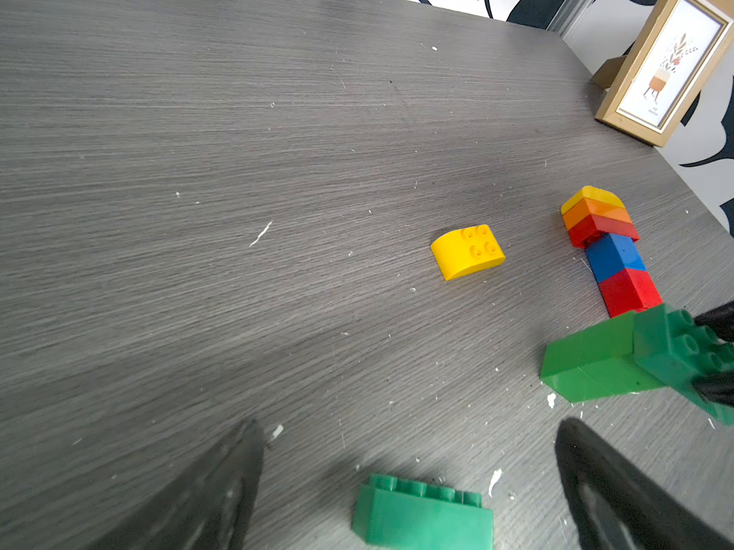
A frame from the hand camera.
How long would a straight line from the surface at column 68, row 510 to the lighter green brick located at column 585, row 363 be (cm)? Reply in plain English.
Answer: ~26.8 centimeters
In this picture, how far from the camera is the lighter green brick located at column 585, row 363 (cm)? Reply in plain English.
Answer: It's about 18.7 centimeters away.
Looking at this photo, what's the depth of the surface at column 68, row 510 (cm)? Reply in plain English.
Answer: About 14.5 centimeters from the camera.
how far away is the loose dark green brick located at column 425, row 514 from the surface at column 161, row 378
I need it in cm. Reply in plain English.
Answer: Approximately 14.3 centimeters.
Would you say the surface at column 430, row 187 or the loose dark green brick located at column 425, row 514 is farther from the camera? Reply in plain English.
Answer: The more distant is the surface at column 430, row 187.
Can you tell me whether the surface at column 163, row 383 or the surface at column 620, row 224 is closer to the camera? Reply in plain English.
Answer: That's the surface at column 163, row 383.
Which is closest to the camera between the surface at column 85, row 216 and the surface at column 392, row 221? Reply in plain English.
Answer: The surface at column 85, row 216 is in front.
